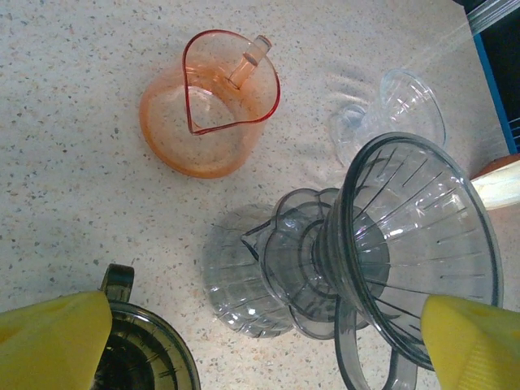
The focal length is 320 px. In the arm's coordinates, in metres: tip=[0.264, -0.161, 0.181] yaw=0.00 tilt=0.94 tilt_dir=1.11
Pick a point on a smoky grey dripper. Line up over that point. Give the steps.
Smoky grey dripper: pixel (414, 244)
Where the gripper would land: (145, 305)
Error right in the image ≈ 0.123 m
Error up in the image ≈ 0.037 m
Image right, in the arm's axes = (cos(yaw), sin(yaw)) = (cos(0.00), sin(0.00)) = (1.000, 0.000)
Image up, in the arm's axes = (-sin(yaw), cos(yaw)) = (0.000, 1.000)
Move = error right * image right + error up * image up = 0.123 * (1.000, 0.000) + 0.037 * (0.000, 1.000) = (0.123, 0.037) m
New position = tip + move = (0.264, -0.161) + (0.123, 0.037) = (0.387, -0.124) m
Length of the move = sqrt(0.123^2 + 0.037^2) = 0.128 m
Lined up before the move (within 0.02 m)? 0.128 >= 0.02, so no
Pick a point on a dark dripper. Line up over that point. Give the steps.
Dark dripper: pixel (142, 353)
Where the gripper would land: (145, 305)
Error right in the image ≈ -0.011 m
Error up in the image ≈ -0.025 m
Image right, in the arm's axes = (cos(yaw), sin(yaw)) = (cos(0.00), sin(0.00)) = (1.000, 0.000)
Image up, in the arm's axes = (-sin(yaw), cos(yaw)) = (0.000, 1.000)
Move = error right * image right + error up * image up = -0.011 * (1.000, 0.000) + (-0.025) * (0.000, 1.000) = (-0.011, -0.025) m
New position = tip + move = (0.264, -0.161) + (-0.011, -0.025) = (0.253, -0.186) m
Length of the move = sqrt((-0.011)^2 + (-0.025)^2) = 0.027 m
Lined up before the move (within 0.02 m)? 0.027 >= 0.02, so no
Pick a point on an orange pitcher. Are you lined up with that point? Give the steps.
Orange pitcher: pixel (211, 114)
Where the gripper would land: (145, 305)
Error right in the image ≈ 0.038 m
Error up in the image ≈ 0.175 m
Image right, in the arm's axes = (cos(yaw), sin(yaw)) = (cos(0.00), sin(0.00)) = (1.000, 0.000)
Image up, in the arm's axes = (-sin(yaw), cos(yaw)) = (0.000, 1.000)
Move = error right * image right + error up * image up = 0.038 * (1.000, 0.000) + 0.175 * (0.000, 1.000) = (0.038, 0.175) m
New position = tip + move = (0.264, -0.161) + (0.038, 0.175) = (0.302, 0.014) m
Length of the move = sqrt(0.038^2 + 0.175^2) = 0.179 m
Lined up (within 0.02 m)? 0.179 >= 0.02, so no
